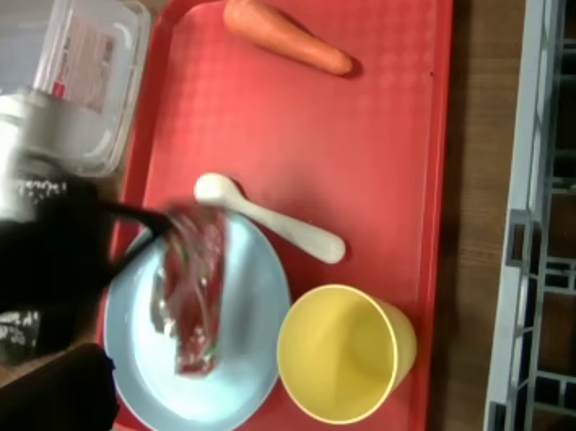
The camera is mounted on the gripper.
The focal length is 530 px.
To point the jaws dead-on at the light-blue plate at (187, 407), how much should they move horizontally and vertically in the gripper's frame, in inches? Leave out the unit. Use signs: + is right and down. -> (-5.3, 10.9)
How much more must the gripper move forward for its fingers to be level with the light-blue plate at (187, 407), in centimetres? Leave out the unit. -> 23.9
